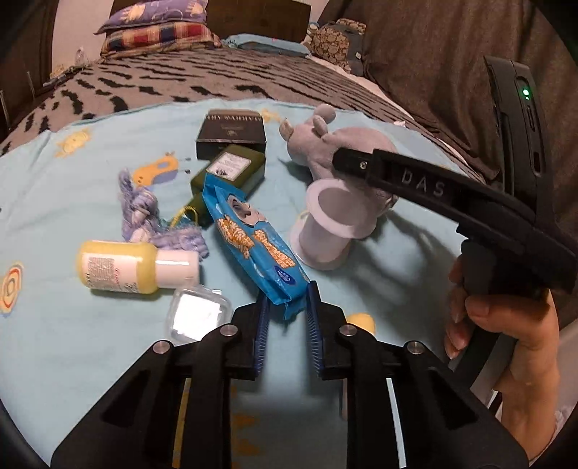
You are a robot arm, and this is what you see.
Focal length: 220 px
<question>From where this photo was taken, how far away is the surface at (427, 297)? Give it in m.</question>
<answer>around 0.157 m</answer>
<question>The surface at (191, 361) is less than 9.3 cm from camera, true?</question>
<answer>yes</answer>
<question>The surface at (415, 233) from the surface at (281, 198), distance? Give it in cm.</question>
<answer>around 14.0 cm</answer>
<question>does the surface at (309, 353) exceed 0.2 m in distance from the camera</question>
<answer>no</answer>
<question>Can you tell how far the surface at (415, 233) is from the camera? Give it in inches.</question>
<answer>around 8.0 in</answer>
